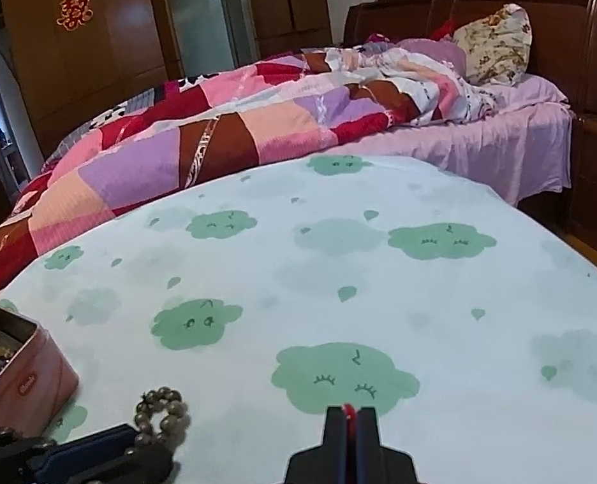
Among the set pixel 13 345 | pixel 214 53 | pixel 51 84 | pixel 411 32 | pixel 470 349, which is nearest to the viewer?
pixel 470 349

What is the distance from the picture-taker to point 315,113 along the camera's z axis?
0.99 metres

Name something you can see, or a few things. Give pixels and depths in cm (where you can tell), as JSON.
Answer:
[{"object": "round table", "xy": [486, 319], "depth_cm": 18.0}, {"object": "red cord", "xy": [350, 409]}, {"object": "beads", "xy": [162, 409], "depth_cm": 18.1}, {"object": "patchwork quilt", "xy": [243, 141], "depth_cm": 89.8}]

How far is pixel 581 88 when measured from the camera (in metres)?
1.05

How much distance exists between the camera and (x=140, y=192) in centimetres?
82.0

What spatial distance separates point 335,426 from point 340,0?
11.548 feet

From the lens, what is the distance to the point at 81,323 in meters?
0.27

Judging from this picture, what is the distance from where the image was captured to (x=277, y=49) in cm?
307.8

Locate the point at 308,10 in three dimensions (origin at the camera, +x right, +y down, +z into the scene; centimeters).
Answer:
(2.0, -208.1, 304.0)

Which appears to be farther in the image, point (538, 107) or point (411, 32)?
point (411, 32)

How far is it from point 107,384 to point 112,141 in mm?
982

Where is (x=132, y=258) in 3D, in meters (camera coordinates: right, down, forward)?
(-0.150, 0.010, 0.332)

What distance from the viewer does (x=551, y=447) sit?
0.11 m

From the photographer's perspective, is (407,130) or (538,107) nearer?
(407,130)

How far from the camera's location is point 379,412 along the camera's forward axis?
0.15 meters

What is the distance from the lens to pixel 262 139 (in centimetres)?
90.7

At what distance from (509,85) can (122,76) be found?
280.4 centimetres

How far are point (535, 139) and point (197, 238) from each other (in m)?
1.11
